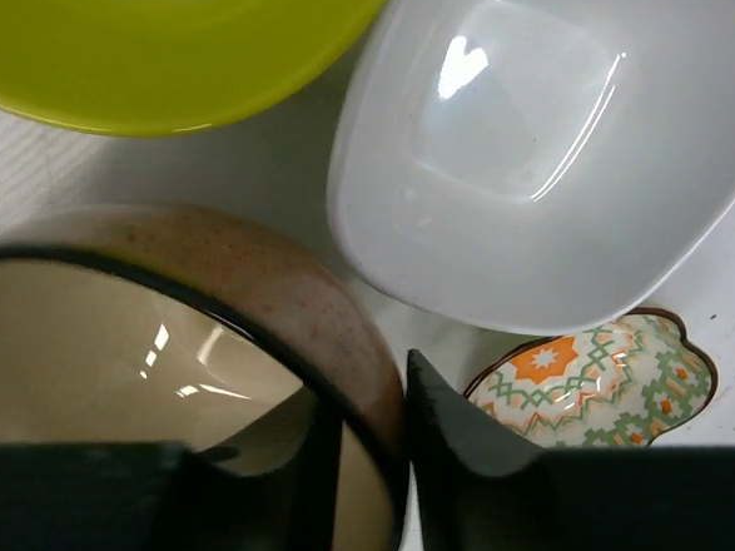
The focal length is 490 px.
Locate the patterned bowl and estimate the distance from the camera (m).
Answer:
(585, 378), 0.213 m

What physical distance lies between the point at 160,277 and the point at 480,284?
0.095 meters

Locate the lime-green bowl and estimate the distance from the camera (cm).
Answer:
[159, 46], 11.5 cm

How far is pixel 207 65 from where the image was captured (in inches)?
4.19

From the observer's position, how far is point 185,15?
0.121 meters

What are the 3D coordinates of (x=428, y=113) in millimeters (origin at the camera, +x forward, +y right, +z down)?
(149, 19, -49)

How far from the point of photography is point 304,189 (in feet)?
0.523

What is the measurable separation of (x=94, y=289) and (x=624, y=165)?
0.557ft

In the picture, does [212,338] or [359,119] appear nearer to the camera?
[359,119]

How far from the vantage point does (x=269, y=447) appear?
80 mm

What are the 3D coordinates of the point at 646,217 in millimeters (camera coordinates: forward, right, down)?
(141, 82, -17)

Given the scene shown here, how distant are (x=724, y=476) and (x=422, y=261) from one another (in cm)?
11.5

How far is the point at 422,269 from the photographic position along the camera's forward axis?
0.142 m

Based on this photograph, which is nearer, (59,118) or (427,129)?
(59,118)

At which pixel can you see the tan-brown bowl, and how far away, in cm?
(284, 297), 9.6 cm

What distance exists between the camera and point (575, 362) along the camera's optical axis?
0.209m

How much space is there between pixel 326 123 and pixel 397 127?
0.022m

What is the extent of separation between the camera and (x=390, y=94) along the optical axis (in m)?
0.144

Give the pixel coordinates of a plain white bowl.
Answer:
(535, 147)

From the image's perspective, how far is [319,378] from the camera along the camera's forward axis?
3.63 inches

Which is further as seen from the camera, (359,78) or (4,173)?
(4,173)
